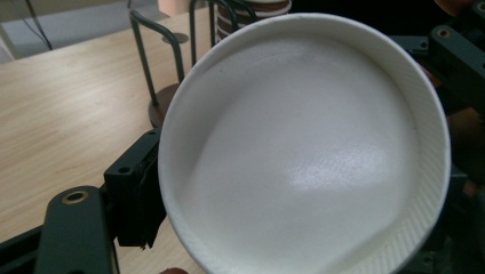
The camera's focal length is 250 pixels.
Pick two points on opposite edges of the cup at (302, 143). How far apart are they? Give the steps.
Actual span ~ 8.2 cm
Edge pixels: (159, 143), (448, 143)
Span in pixels = 448 - 159 = 289 px
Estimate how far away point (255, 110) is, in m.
0.083
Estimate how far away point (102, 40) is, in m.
0.436
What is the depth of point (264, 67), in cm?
8.2
